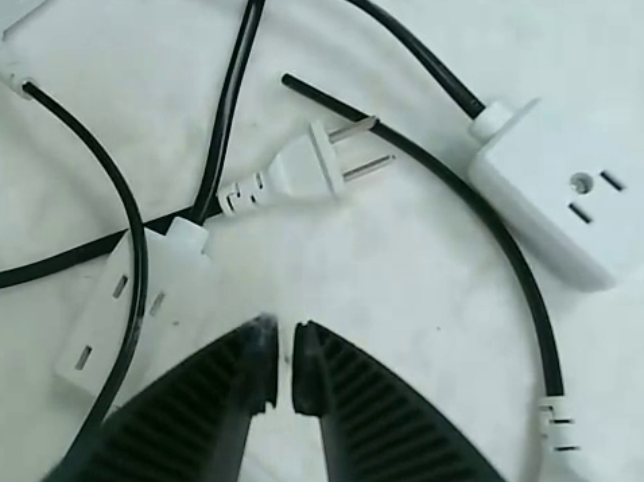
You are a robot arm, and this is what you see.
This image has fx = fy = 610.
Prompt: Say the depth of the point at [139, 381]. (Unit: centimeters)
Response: 16.1 centimeters

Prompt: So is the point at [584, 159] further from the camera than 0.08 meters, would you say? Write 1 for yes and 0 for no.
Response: 1

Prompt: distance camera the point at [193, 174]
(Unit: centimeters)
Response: 19.0 centimeters

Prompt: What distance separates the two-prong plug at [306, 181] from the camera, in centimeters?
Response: 17.5 centimeters

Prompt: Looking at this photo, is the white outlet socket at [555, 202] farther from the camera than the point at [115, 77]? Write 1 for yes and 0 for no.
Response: 0

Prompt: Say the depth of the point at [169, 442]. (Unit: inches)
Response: 3.7 inches

